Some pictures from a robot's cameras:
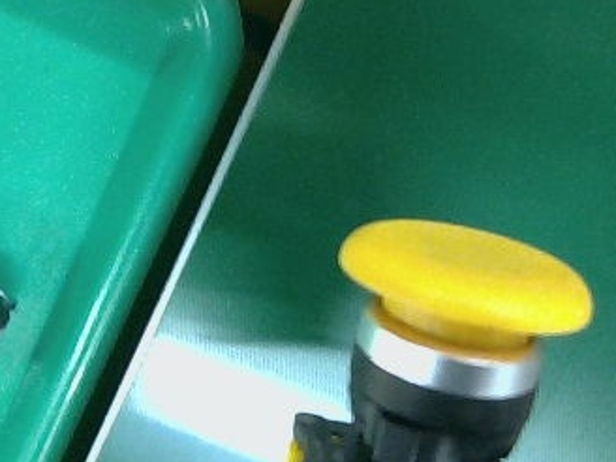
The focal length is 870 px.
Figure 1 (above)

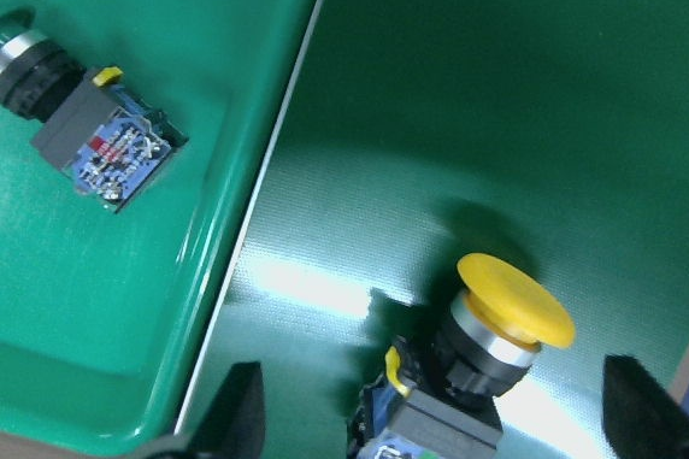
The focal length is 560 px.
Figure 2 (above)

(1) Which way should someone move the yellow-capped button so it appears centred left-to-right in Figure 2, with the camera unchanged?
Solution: left
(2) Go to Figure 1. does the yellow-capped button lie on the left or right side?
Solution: right
